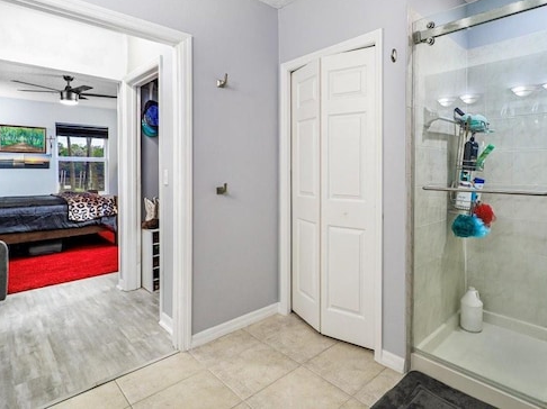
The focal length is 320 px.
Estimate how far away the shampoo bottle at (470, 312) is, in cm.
235.0
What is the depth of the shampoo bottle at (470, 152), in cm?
225.2
